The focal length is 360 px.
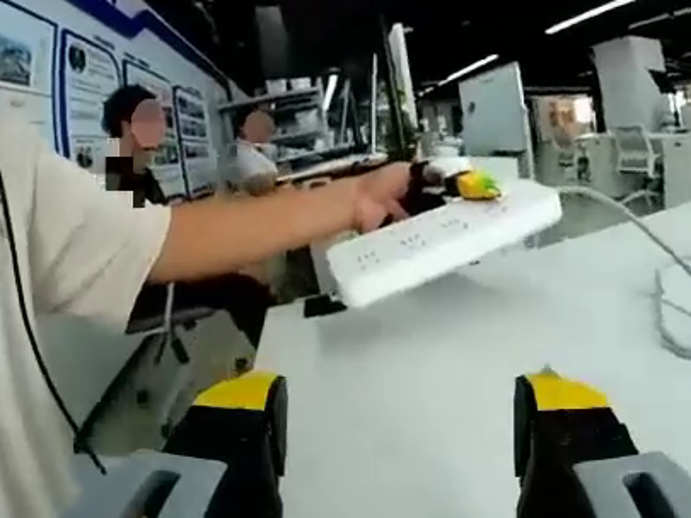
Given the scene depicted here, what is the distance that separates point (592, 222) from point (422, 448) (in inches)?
130.66

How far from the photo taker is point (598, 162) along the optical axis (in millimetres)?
3190

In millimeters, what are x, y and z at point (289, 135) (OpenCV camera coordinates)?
(-774, -1600, 4506)

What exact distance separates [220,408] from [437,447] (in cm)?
14.5

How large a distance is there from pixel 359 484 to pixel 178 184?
3.259m

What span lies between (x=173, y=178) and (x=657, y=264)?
3258 millimetres

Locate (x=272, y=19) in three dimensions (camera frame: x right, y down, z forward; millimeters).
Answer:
(-335, -947, 1201)

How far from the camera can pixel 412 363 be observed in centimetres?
27.4

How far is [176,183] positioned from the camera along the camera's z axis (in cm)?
290.9

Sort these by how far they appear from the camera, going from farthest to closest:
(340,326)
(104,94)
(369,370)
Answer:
(104,94)
(340,326)
(369,370)

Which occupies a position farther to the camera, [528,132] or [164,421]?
[528,132]

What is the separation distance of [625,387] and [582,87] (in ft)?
20.300

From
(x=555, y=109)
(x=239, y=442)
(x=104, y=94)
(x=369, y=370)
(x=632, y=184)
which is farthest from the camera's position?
(x=555, y=109)

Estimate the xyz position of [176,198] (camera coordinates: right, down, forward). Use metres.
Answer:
(-1.502, -0.486, 2.894)

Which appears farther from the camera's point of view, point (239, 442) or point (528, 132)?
point (528, 132)

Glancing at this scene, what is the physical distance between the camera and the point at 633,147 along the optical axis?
258.4 centimetres

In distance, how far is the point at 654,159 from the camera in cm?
238.0

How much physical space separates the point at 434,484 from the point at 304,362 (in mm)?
168

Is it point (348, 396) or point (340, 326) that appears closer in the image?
point (348, 396)

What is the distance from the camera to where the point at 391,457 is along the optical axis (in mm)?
187

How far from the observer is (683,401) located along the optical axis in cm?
13.5

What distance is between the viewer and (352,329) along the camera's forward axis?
0.347 metres

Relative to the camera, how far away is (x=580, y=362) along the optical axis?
0.213m
